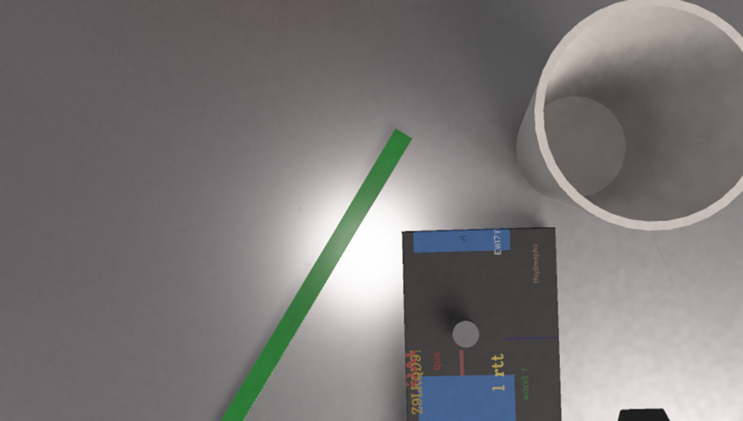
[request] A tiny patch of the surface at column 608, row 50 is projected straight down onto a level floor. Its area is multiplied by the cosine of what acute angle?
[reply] 83°.
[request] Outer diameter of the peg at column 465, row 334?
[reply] 1.2 cm.
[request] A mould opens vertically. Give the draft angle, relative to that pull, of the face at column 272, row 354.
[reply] 90°.
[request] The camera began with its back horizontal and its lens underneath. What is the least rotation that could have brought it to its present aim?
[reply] 3°.
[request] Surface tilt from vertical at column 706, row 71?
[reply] 7°.
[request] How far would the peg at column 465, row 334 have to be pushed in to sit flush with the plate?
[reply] 1.3 cm.
